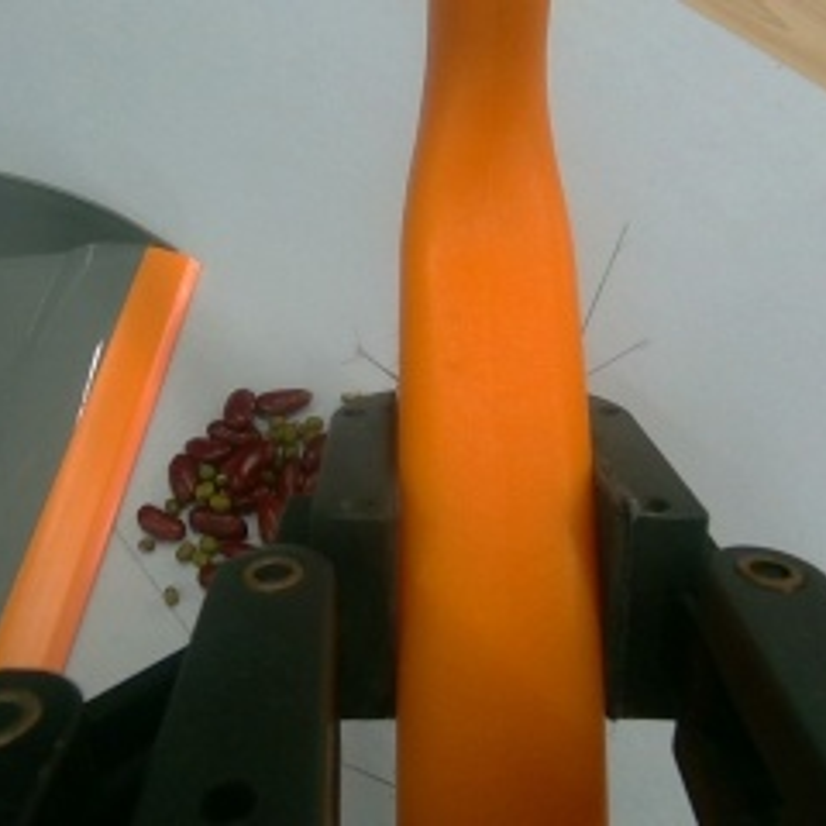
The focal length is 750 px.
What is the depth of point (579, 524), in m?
0.083
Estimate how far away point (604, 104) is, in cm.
28.1
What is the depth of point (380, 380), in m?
0.223
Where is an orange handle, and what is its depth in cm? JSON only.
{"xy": [504, 762], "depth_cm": 7.4}
